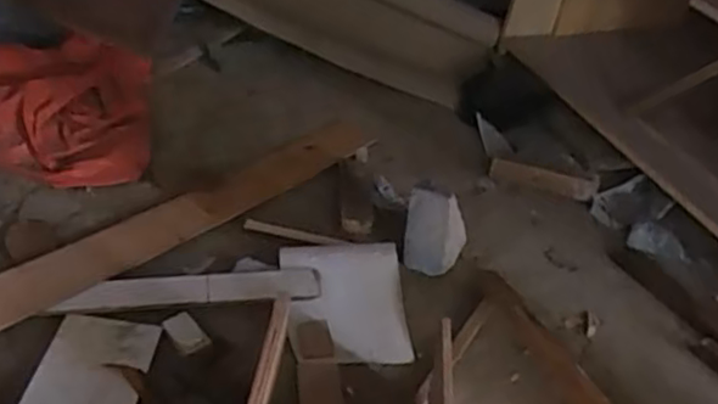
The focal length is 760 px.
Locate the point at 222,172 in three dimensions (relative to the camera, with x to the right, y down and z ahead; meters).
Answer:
(-0.238, -0.052, 1.315)

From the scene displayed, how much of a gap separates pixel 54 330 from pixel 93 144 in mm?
406

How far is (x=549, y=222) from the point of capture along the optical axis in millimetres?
1374

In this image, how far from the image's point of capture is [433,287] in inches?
47.70

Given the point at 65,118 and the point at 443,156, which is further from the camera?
the point at 443,156

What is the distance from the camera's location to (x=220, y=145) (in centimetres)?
139.4

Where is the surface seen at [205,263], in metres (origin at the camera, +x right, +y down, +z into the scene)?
(-0.234, 0.093, 1.149)

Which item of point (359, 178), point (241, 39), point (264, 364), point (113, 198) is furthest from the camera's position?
point (241, 39)

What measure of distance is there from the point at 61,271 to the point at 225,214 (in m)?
0.28

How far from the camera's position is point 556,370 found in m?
1.10

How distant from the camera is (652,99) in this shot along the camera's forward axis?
1456 mm

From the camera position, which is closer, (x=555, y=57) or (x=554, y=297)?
(x=554, y=297)

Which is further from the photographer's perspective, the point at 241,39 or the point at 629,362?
the point at 241,39

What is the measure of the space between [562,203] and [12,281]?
0.93 metres

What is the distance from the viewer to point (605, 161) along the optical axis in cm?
152.1

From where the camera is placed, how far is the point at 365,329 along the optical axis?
108.5 cm

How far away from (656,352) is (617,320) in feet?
0.24

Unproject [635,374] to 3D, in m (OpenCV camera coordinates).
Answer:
(0.395, 0.246, 1.125)

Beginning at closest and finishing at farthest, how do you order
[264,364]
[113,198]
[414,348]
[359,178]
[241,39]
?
[264,364], [414,348], [113,198], [359,178], [241,39]

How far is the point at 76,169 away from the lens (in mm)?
1229

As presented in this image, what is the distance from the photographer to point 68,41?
1427mm

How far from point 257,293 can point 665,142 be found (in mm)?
874

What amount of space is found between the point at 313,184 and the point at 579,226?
474 mm
